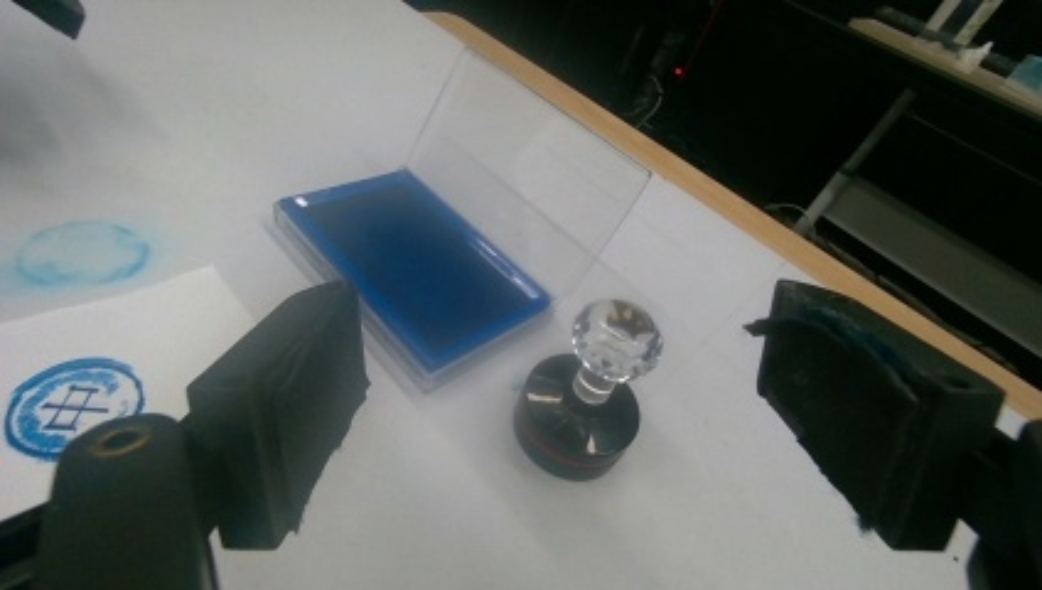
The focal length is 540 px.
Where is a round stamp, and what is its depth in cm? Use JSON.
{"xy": [89, 392], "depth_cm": 20.0}
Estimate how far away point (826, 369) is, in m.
0.080
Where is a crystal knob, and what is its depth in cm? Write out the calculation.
Location: (618, 338)
Edge pixels: (576, 352), (659, 352)
Size in the image = 659 − 576 = 83 px
Actual size ≈ 3.1 cm
Depth = focal length × actual size / size in the image = 540 × 3.1 / 83 = 20.2 cm
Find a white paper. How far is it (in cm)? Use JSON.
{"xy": [101, 360], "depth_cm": 21.0}
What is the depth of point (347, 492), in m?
0.200
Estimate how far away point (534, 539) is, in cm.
20.7
